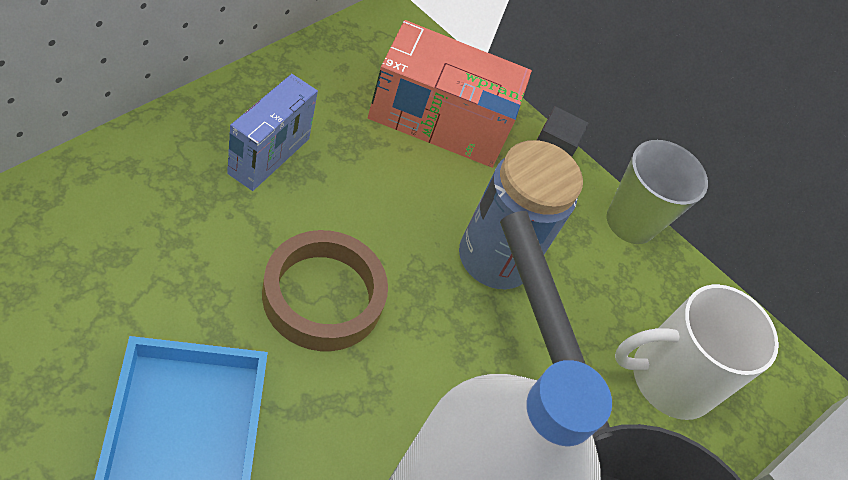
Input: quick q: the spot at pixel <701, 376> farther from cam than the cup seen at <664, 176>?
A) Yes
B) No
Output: B) No
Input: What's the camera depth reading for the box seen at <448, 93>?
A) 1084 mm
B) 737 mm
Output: B) 737 mm
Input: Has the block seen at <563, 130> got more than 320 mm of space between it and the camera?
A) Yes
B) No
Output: A) Yes
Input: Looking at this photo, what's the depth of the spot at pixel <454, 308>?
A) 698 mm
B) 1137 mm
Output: A) 698 mm
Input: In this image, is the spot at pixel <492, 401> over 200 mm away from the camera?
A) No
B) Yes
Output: B) Yes
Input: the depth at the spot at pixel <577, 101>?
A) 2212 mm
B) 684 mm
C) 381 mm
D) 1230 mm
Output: D) 1230 mm
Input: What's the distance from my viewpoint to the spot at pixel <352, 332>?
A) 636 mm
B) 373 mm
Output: A) 636 mm
